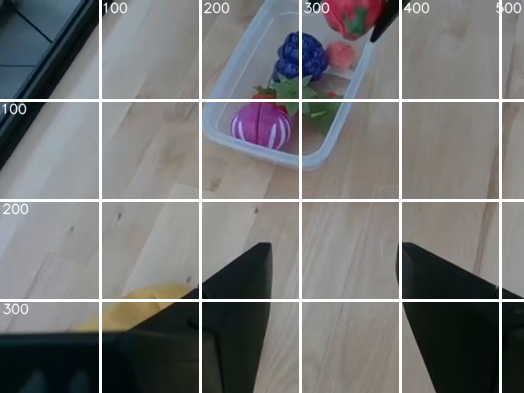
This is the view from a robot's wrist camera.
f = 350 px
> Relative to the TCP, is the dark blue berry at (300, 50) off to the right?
no
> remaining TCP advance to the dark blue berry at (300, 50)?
about 10.0 inches
